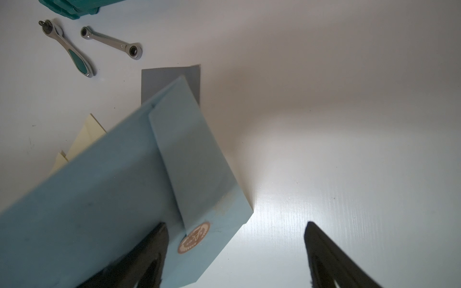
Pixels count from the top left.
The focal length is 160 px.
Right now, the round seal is 6.1 cm from the gripper tips.
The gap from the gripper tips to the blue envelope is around 7.7 cm.
